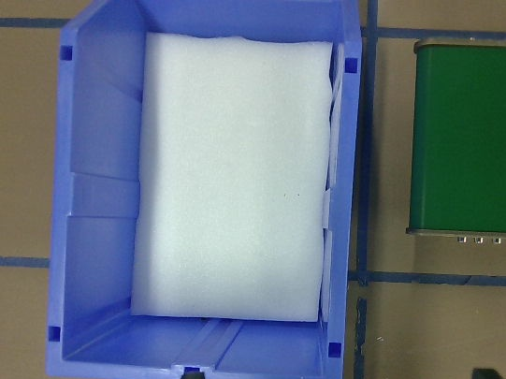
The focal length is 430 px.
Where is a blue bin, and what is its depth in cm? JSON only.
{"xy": [96, 341], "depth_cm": 32.7}
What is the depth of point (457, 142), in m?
0.345
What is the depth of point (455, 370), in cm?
41.8
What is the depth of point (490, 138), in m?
0.344
